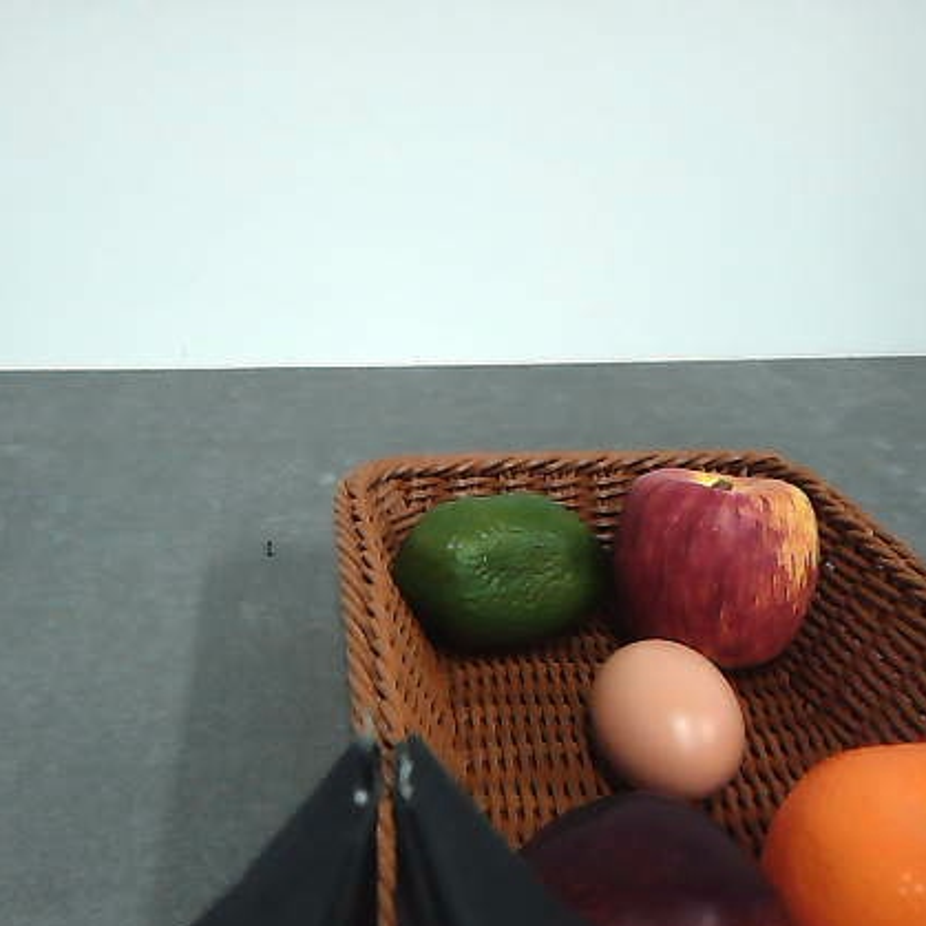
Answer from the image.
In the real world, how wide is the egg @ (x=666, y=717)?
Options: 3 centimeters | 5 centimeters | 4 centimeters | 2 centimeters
5 centimeters

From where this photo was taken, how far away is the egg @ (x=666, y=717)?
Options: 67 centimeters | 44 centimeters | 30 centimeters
30 centimeters

